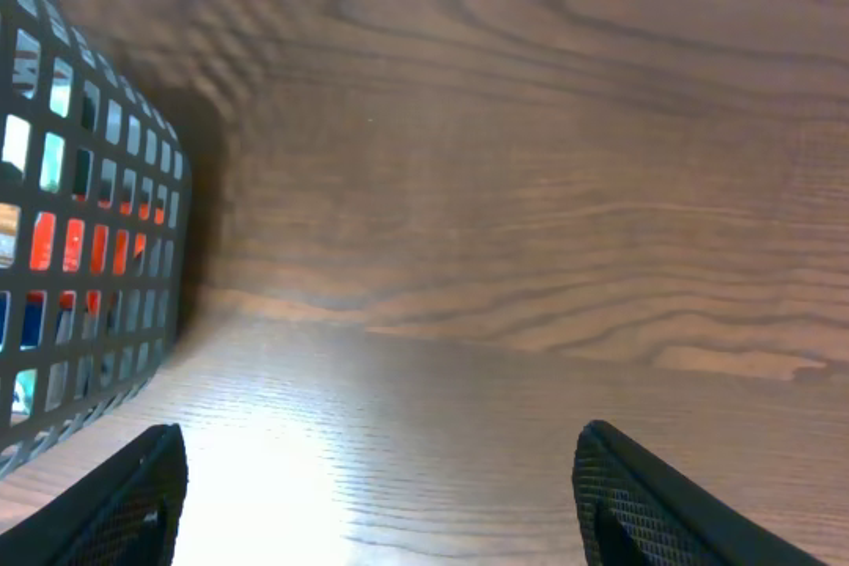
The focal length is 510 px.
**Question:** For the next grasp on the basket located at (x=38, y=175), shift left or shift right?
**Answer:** left

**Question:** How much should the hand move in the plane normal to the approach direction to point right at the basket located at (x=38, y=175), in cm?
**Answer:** 14.9 to the left, 2.2 up

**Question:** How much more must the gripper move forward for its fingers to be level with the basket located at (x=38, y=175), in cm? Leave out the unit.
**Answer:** 14.2

